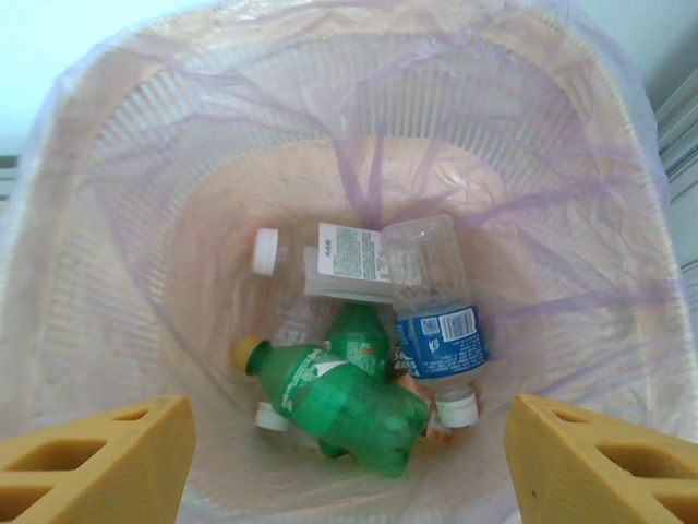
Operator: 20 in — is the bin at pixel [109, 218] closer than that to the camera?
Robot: Yes
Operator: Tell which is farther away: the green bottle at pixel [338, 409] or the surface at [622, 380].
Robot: green bottle at pixel [338, 409]
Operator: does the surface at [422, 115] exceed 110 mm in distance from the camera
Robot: Yes
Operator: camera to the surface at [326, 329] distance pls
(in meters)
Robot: 0.402
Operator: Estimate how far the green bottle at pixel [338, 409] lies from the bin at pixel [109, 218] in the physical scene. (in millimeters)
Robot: 198
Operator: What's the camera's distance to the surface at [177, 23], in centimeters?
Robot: 20.2
